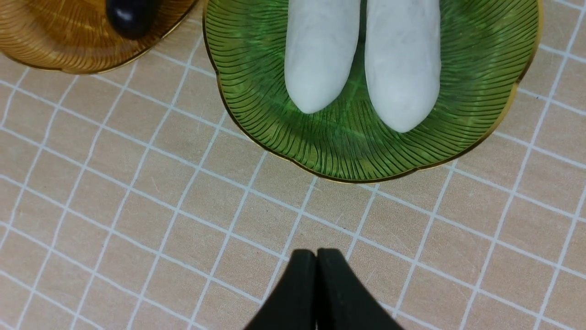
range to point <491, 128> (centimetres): 30.5
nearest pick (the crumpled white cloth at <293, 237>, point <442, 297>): not in view
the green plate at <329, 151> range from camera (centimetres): 34.2
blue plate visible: false
